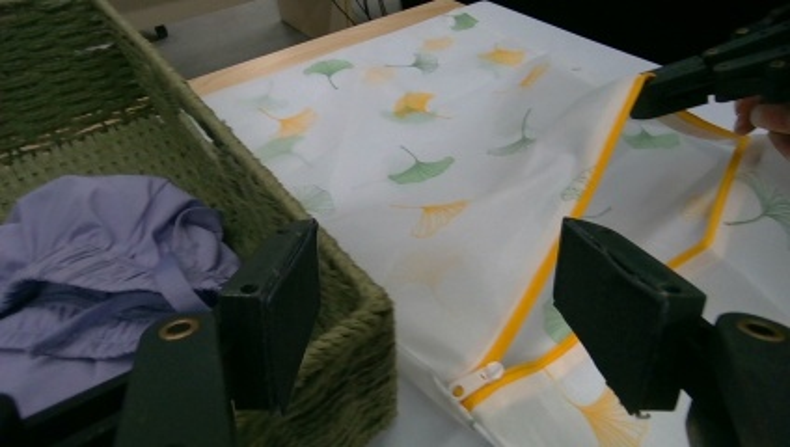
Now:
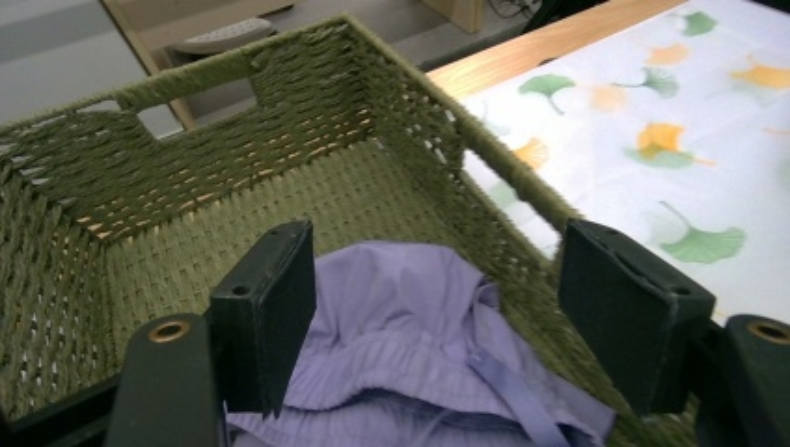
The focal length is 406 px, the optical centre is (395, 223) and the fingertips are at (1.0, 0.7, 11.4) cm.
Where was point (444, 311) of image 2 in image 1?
[140, 226]
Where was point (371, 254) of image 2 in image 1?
[70, 182]
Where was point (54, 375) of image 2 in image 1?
out of view
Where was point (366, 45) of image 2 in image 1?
[107, 17]
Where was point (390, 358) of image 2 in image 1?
[54, 259]
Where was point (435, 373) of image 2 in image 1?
[99, 268]
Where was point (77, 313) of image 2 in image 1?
out of view
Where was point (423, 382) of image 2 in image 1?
[80, 274]
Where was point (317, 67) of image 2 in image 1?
[65, 37]
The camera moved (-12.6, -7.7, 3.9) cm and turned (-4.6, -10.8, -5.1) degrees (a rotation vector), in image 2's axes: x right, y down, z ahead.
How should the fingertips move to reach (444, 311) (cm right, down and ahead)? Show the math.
Same point in image 1: (140, 226)
Lens distortion: small
Without the rotation = (140, 226) rotated by (4.6, 10.8, 5.1) degrees = (238, 177)
Disparity in x = 238 − 444 = -206 px
Pixels from centre = 238 − 395 = -157 px
Depth = (focal length × move right − pixels from centre × move ahead) ÷ disparity = (406 × (-12.6) − (-157) × 3.9) ÷ (-206) = (-5115.6 − (-612.3)) ÷ (-206) = -4503.3 ÷ (-206) = 21.9 cm
Right of the camera = (x − centre x) × depth ÷ focal length = (444 − 395) × 21.9 ÷ 406 = 2.6 cm
Down from the camera = (y − centre y) × depth ÷ focal length = (311 − 223) × 21.9 ÷ 406 = 4.7 cm
Offset = (right, down, depth) − fingertips = (2.6, 4.7, 21.9) − (1.0, 0.7, 11.4) = (1.6, 4.0, 10.5) cm
Between the fingers? no
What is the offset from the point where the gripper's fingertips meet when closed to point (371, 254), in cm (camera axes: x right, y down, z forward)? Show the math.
Same point in image 1: (70, 182)
Lens distortion: small
Without the rotation = (70, 182) rotated by (4.6, 10.8, 5.1) degrees = (183, 133)
Disparity in x = 183 − 371 = -188 px
Pixels from centre = 183 − 395 = -212 px
Depth = (focal length × move right − pixels from centre × move ahead) ÷ disparity = (406 × (-12.6) − (-212) × 3.9) ÷ (-188) = (-5115.6 − (-826.8)) ÷ (-188) = -4288.8 ÷ (-188) = 22.8 cm
Right of the camera = (x − centre x) × depth ÷ focal length = (371 − 395) × 22.8 ÷ 406 = -1.3 cm
Down from the camera = (y − centre y) × depth ÷ focal length = (254 − 223) × 22.8 ÷ 406 = 1.7 cm
Offset = (right, down, depth) − fingertips = (-1.3, 1.7, 22.8) − (1.0, 0.7, 11.4) = (-2.3, 1.0, 11.4) cm
Between the fingers? no
